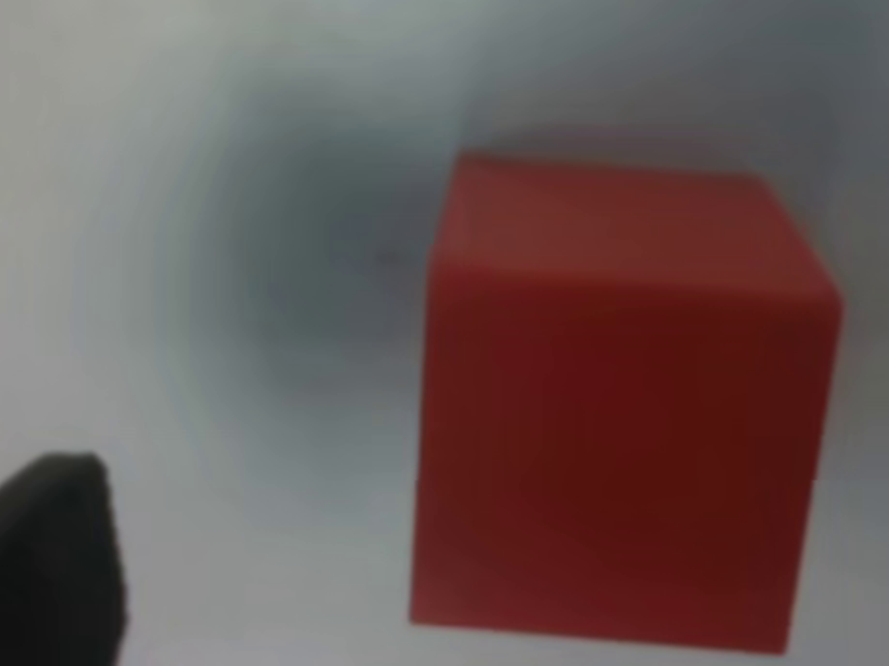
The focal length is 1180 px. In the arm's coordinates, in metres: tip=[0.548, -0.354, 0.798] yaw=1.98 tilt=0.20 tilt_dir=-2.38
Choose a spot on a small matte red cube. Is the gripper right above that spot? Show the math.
Small matte red cube: pixel (616, 407)
Where the gripper would land: (520, 496)
Gap right in the picture ≈ 0.009 m
Gap up in the picture ≈ 0.010 m
Picture right, in the arm's axes = (cos(yaw), sin(yaw)) = (cos(1.98), sin(1.98)) = (-0.398, 0.917)
Picture up, in the arm's axes = (-sin(yaw), cos(yaw)) = (-0.917, -0.398)
Move = gap right × picture right + gap up × picture up = 0.009 × (-0.398, 0.917) + 0.010 × (-0.917, -0.398) = (-0.013, 0.004) m
New position = tip + move = (0.548, -0.354) + (-0.013, 0.004) = (0.535, -0.350) m
Distance to move = √((-0.013)² + 0.004²) = 0.014 m
Lined up (within 0.02 m)? 0.014 < 0.02, so yes
